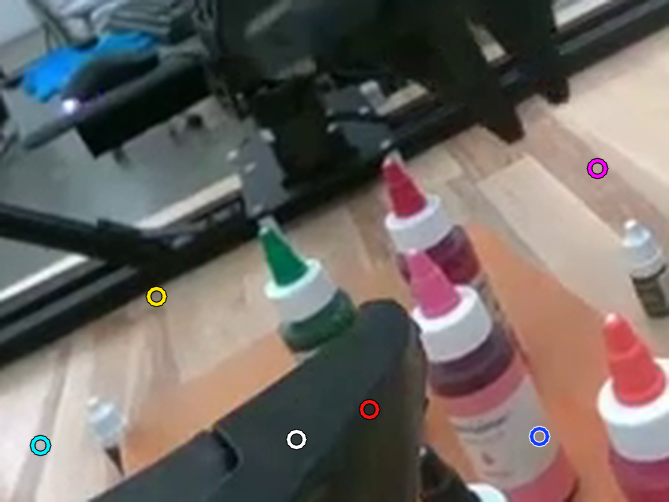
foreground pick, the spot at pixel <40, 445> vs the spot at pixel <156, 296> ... The spot at pixel <40, 445>.
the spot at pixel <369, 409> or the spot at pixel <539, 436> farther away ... The spot at pixel <539, 436>.
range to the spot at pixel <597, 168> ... 61.7 cm.
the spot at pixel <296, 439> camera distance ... 7.6 cm.
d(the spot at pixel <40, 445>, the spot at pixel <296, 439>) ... 61.9 cm.
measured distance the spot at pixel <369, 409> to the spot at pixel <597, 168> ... 56.3 cm.
